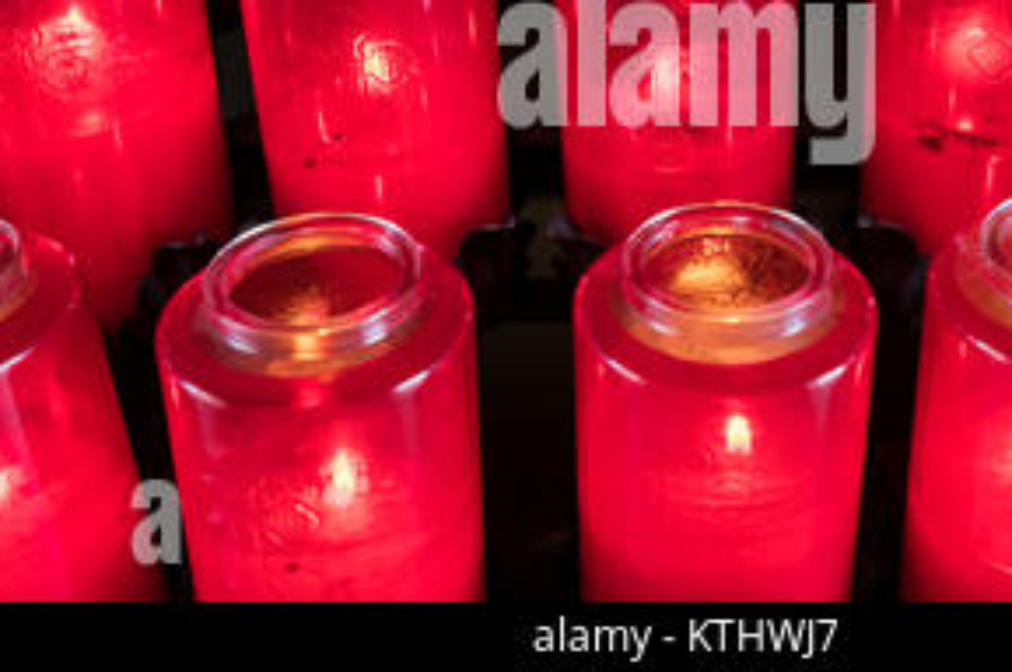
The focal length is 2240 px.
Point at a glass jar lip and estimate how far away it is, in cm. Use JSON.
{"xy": [327, 330], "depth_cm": 58.9}
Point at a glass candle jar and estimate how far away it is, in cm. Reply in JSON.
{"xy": [78, 61], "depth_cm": 71.5}
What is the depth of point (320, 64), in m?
0.717
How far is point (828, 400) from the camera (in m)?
0.597
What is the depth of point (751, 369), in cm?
58.9
